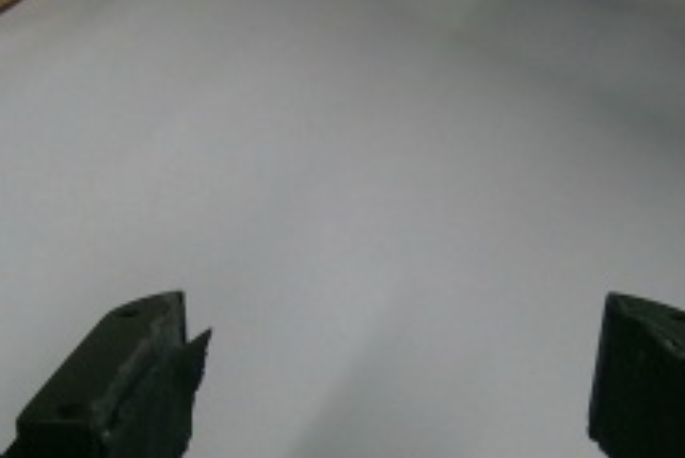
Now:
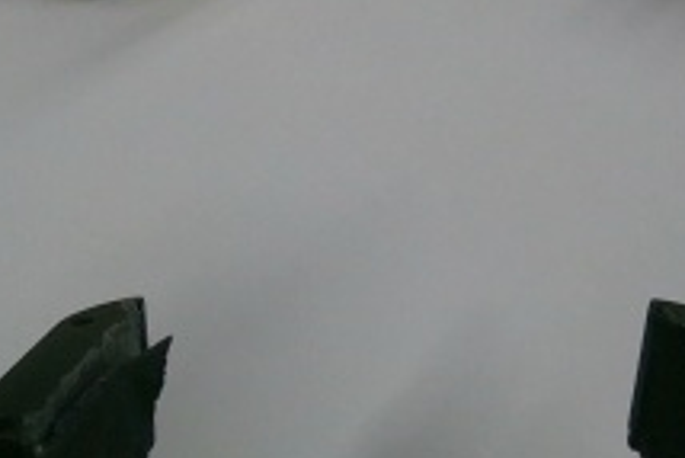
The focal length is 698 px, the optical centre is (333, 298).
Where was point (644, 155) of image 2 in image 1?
[496, 139]
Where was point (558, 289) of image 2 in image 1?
[423, 275]
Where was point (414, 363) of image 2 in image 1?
[296, 360]
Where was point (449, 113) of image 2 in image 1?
[315, 117]
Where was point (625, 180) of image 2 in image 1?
[480, 165]
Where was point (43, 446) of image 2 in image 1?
on the gripper
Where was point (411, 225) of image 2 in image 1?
[285, 230]
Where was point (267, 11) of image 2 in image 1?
[131, 30]
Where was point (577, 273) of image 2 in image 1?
[440, 258]
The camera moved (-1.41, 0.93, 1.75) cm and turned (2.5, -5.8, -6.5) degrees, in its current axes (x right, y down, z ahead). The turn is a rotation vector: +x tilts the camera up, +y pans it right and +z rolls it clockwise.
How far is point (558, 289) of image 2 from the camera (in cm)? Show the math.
Match in image 1: (423, 275)
Lens distortion: small
Corrected for the turn = (423, 275) rotated by (-2.5, 5.8, 6.5) degrees = (496, 320)
Parallax in x = 496 - 558 = -62 px
Pixels from centre = 496 - 333 = 163 px
Depth = (focal length × move right - pixels from centre × move ahead) / parallax = (698 × (-1.41) - 163 × 1.75) / (-62) = (-984.18 - 285.25) / (-62) = -1269.43 / (-62) = 20.5 cm
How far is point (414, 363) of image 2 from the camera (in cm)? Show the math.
Match in image 1: (296, 360)
Lens distortion: small
Corrected for the turn = (296, 360) rotated by (-2.5, 5.8, 6.5) degrees = (358, 390)
Parallax in x = 358 - 414 = -56 px
Pixels from centre = 358 - 333 = 25 px
Depth = (focal length × move right - pixels from centre × move ahead) / parallax = (698 × (-1.41) - 25 × 1.75) / (-56) = (-984.18 - 43.75) / (-56) = -1027.93 / (-56) = 18.4 cm
